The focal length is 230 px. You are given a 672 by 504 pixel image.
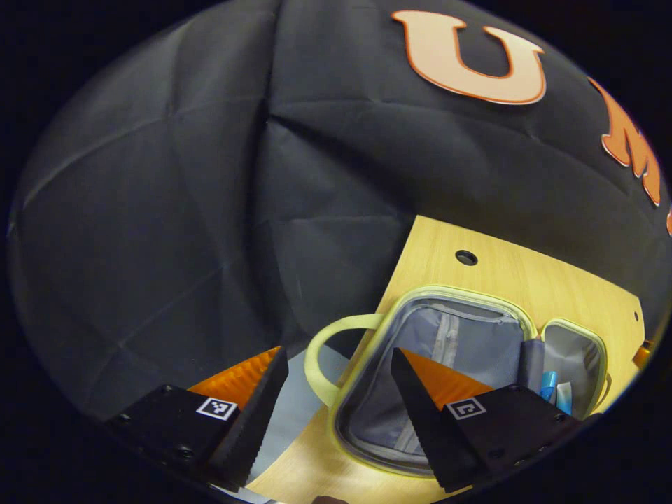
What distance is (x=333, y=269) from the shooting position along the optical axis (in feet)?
2.449

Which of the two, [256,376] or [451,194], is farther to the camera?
[451,194]

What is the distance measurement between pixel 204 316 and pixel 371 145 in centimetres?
67.1

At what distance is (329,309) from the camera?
2.747 ft

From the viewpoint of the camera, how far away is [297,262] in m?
0.738

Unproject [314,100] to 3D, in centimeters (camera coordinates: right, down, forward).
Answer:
(-5.8, -44.5, 45.3)

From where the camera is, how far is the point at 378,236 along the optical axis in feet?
2.241

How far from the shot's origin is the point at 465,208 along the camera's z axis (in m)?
0.519

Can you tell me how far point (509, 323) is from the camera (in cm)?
26.9

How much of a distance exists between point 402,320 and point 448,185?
0.404 m

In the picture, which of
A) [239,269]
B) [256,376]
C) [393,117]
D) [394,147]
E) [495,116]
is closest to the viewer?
[256,376]

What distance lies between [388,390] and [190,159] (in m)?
0.574

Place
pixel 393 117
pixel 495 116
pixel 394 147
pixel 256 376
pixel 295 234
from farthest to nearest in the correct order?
pixel 295 234
pixel 394 147
pixel 393 117
pixel 495 116
pixel 256 376

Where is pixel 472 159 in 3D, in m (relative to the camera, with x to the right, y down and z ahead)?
(0.316, -0.247, 0.408)

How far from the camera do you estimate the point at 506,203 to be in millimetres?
439

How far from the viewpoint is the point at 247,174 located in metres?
0.519

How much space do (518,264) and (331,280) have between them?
598mm

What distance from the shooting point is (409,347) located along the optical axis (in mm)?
280

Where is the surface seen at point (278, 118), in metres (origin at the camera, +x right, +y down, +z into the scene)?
(-0.158, -0.415, 0.499)

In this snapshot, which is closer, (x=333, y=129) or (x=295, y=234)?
(x=333, y=129)

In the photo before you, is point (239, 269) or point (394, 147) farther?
point (239, 269)

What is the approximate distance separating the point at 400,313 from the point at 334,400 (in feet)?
0.549

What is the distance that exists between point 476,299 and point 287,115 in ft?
2.152
